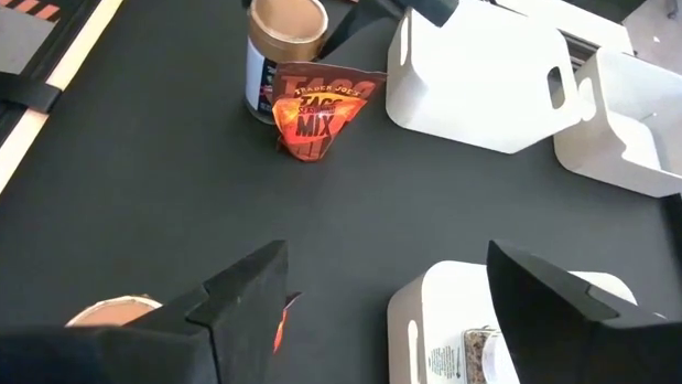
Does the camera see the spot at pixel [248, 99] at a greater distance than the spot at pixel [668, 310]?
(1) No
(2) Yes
(1)
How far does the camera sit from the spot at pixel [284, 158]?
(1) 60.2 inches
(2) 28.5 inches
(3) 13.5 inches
(3)
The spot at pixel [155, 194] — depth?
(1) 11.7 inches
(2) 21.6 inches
(1)
